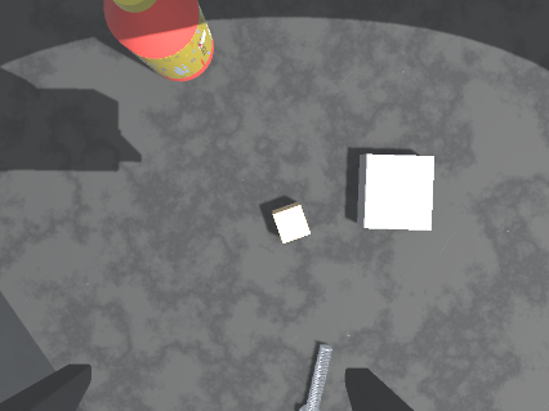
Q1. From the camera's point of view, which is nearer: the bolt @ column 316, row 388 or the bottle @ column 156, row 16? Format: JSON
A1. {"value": "bottle"}

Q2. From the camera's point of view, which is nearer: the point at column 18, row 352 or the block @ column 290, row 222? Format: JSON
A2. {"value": "block @ column 290, row 222"}

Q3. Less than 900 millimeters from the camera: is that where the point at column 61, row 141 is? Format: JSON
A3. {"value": true}

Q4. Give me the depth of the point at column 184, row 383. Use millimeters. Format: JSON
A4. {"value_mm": 443}

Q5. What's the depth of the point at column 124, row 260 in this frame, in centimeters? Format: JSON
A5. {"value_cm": 43.0}

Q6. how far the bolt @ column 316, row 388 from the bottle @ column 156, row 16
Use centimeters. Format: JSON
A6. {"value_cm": 33.6}

